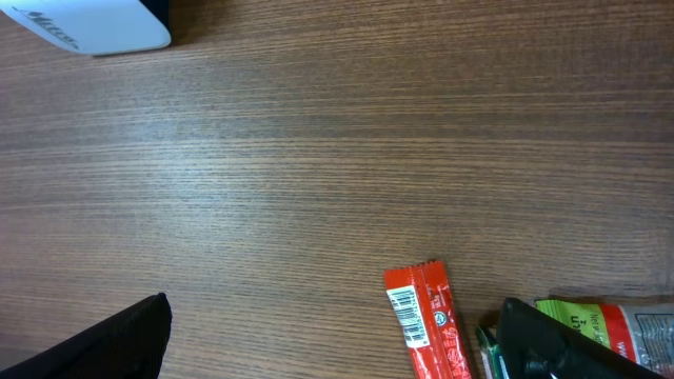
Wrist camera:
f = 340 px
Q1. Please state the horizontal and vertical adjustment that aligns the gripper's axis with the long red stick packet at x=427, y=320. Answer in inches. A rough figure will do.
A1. 2 inches right, 3 inches down.

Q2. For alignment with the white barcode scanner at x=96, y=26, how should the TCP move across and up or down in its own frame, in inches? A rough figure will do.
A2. 6 inches left, 3 inches up.

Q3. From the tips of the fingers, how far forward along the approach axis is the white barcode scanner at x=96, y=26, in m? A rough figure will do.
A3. About 0.16 metres.

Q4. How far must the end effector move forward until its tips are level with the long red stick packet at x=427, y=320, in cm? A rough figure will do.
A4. About 7 centimetres.

